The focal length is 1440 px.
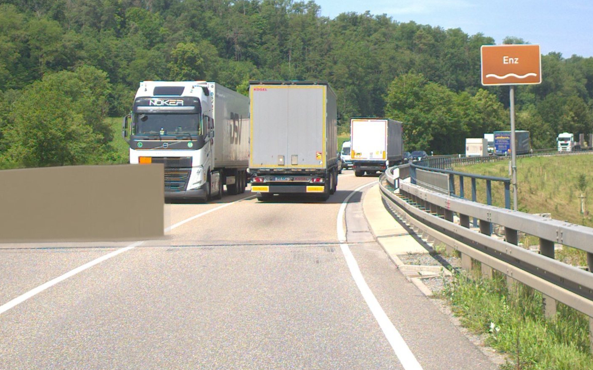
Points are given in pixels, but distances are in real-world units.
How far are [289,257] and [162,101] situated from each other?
93.9 feet

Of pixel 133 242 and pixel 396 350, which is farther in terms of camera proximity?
pixel 133 242

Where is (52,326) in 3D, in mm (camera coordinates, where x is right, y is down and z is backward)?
(-2148, 1237, -12663)

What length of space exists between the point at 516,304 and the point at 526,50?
340 inches

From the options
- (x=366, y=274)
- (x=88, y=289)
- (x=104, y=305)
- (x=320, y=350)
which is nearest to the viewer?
(x=320, y=350)

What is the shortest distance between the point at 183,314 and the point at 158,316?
9.3 inches

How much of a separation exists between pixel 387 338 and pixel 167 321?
2.21m

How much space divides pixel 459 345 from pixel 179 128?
35542 mm

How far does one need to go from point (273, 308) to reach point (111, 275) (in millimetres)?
4291

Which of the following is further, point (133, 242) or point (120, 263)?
point (133, 242)

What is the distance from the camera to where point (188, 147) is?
1836 inches

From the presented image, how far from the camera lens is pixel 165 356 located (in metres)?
10.8

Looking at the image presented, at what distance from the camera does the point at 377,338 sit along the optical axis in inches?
476

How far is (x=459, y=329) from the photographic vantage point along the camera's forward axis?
41.8 ft

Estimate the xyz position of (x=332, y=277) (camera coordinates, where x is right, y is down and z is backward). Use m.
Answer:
(0.46, 1.17, -18.35)

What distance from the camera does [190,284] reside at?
1685cm

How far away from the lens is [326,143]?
45917 millimetres

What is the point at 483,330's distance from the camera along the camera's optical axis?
1265 centimetres

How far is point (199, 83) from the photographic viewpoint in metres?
48.2

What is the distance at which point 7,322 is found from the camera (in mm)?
12875

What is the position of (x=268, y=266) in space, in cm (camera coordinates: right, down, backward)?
(-38, 112, -1980)

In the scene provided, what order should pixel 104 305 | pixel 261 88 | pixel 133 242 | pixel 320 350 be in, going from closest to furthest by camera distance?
pixel 320 350
pixel 104 305
pixel 133 242
pixel 261 88

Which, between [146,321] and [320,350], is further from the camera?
[146,321]
